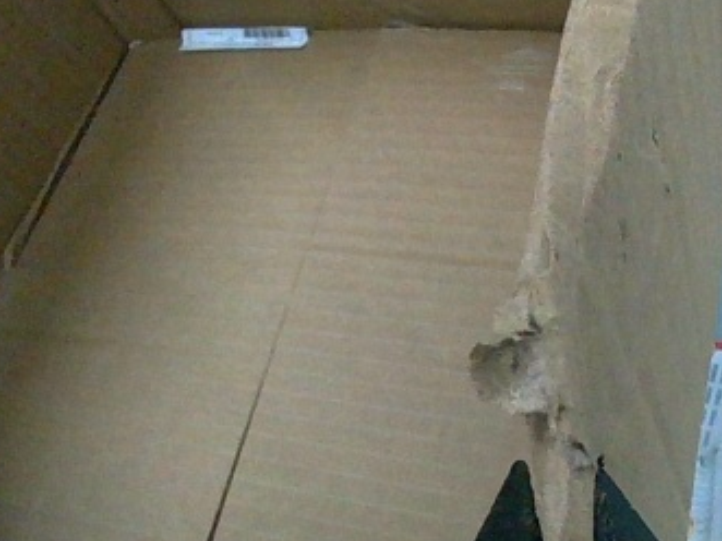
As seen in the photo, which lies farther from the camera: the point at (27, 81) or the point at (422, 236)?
point at (27, 81)
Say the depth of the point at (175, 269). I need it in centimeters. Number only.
35.8
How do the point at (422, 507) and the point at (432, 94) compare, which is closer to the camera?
point at (422, 507)
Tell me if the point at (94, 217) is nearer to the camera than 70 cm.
Yes
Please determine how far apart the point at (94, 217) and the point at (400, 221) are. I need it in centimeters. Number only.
13.7
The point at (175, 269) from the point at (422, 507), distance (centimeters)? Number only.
14.5
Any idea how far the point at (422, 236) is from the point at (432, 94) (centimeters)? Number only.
6.7
